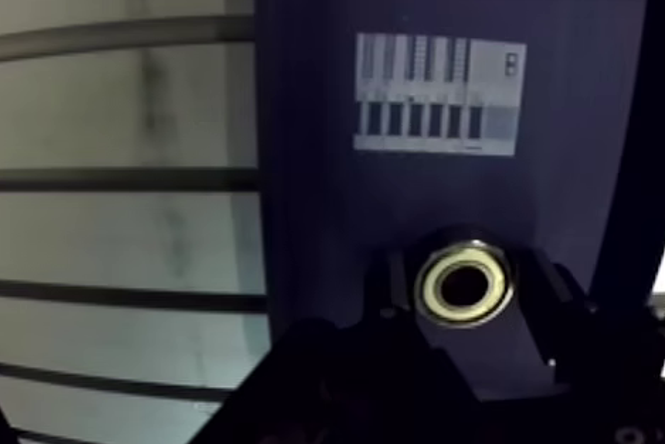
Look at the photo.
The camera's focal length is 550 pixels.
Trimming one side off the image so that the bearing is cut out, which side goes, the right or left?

right

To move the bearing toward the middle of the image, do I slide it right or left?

left

